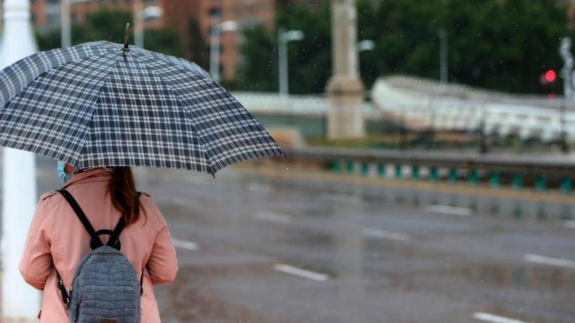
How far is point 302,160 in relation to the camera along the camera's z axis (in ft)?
115

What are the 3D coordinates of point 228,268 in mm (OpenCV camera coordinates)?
(-646, 1171, 14679)

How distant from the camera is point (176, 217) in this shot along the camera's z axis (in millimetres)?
21327

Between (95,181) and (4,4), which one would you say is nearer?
(95,181)

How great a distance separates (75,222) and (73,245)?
82 mm

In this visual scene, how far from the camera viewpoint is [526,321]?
1112cm

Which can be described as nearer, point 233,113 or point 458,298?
point 233,113

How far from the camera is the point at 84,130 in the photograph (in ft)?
16.0

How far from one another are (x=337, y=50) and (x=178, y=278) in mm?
33893

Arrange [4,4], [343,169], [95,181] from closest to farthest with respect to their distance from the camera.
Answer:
[95,181], [4,4], [343,169]

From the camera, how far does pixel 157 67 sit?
5.20 meters

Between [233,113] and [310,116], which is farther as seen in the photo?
[310,116]

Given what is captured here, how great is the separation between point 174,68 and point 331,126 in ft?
126

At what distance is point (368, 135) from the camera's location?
4536cm

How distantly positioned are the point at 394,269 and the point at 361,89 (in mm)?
31973

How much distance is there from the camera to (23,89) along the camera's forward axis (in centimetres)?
506

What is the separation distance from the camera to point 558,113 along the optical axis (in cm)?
4378

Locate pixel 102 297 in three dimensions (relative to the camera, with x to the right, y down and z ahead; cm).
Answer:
(-63, 46, 461)

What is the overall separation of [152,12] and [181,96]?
221 ft

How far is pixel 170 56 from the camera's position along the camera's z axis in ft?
18.4

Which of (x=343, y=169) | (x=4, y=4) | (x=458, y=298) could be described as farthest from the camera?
(x=343, y=169)

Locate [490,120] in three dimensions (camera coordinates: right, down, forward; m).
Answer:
(6.94, -1.40, 46.05)

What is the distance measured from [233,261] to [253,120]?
10095 millimetres
